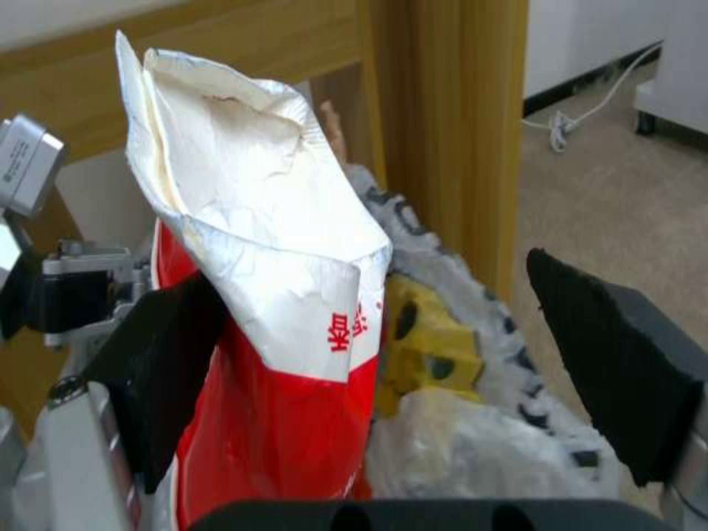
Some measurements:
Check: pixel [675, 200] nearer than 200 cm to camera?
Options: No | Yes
Yes

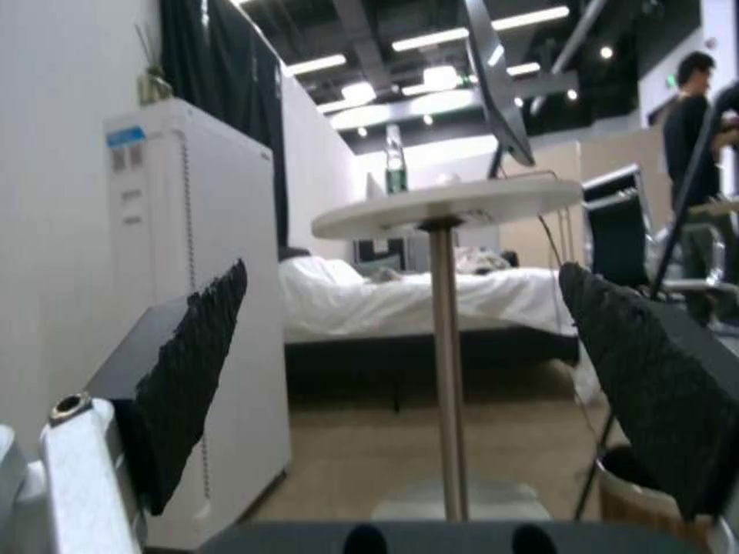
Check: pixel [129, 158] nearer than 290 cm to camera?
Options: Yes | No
Yes

